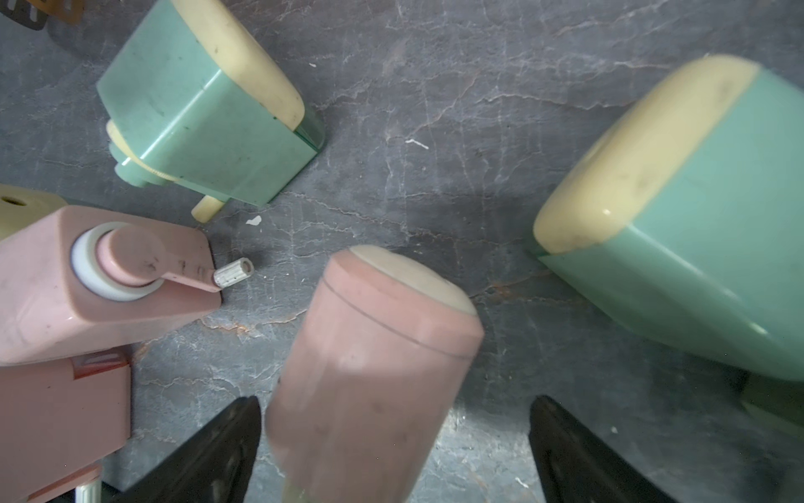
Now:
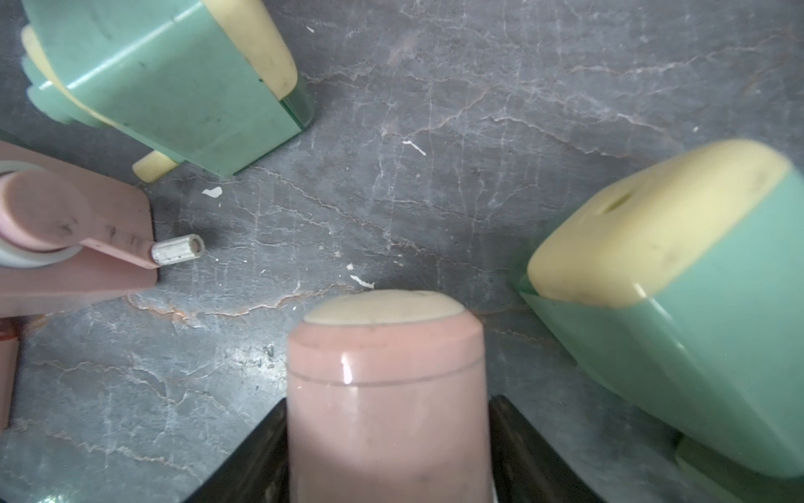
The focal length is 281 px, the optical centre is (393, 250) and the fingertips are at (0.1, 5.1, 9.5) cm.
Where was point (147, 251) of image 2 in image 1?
[210, 277]
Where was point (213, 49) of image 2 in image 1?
[234, 103]
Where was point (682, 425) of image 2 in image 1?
[719, 355]
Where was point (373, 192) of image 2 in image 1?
[386, 192]
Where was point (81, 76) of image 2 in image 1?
[148, 148]
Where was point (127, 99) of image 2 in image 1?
[180, 157]
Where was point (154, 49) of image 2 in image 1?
[193, 114]
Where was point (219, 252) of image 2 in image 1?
[265, 271]
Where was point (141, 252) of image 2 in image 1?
[206, 279]
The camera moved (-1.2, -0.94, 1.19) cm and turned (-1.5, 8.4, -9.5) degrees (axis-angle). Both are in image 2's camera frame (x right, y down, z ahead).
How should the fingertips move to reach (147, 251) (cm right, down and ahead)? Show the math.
In image 1: (210, 277)
Lens distortion: small, but non-square pixels can throw off triangulation
Depth ≈ 13.8 cm
Right of the camera = (x − centre x) × depth / focal length = (147 − 393) × 13.8 / 281 = -12.1 cm
Down from the camera = (y − centre y) × depth / focal length = (251 − 250) × 13.8 / 281 = 0.0 cm
From the fingertips = (right, down, depth) − fingertips = (-12.1, 0.0, 13.8) − (0.1, 5.1, 9.5) = (-12.2, -5.1, 4.3) cm
Would the fingertips close on that exact spot? no
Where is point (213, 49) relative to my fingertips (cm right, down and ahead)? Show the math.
In image 1: (234, 103)
Lens distortion: small, but non-square pixels can throw off triangulation
Depth ≈ 9.3 cm
Right of the camera ≈ -6.0 cm
Down from the camera ≈ -6.2 cm
From the fingertips = (right, down, depth) − fingertips = (-6.0, -6.2, 9.3) − (0.1, 5.1, 9.5) = (-6.1, -11.3, -0.2) cm
Would the fingertips close on that exact spot? no
